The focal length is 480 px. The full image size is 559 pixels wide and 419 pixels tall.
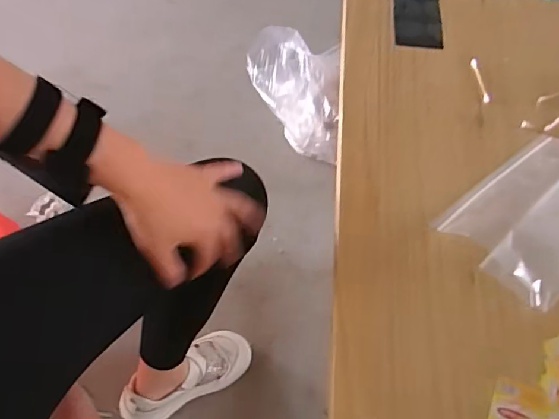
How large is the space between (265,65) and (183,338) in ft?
2.395

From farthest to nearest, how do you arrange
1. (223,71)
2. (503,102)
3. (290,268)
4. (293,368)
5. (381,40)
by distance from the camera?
(223,71) → (290,268) → (293,368) → (381,40) → (503,102)

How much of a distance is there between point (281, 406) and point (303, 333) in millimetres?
159

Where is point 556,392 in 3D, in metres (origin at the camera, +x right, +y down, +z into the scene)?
(0.224, 0.149, 0.384)

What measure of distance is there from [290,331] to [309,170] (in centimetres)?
43.7

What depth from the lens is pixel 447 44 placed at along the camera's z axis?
2.096 feet

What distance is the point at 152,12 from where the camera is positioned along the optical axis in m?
1.639

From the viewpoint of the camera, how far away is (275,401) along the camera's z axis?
90.6 cm

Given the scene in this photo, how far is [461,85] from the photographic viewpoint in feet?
1.958

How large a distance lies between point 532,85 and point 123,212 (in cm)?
49.5

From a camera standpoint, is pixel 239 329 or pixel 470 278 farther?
pixel 239 329

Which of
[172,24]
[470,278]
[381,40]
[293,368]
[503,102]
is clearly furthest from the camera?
[172,24]

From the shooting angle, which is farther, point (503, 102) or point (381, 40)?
point (381, 40)

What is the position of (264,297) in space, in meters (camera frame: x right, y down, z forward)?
(-0.034, 0.195, 1.042)

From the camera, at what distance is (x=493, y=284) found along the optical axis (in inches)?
17.08

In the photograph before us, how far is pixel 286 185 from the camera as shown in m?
1.224

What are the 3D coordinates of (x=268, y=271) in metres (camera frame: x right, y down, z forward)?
(-0.027, 0.143, 1.081)

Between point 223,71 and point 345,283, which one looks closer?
point 345,283

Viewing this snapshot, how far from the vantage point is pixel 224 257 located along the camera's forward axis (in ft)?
1.676

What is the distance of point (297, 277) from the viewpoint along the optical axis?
42.22 inches

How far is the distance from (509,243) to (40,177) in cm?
42.0

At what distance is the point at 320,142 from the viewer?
1.097 meters

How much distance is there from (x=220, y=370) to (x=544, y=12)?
755 millimetres
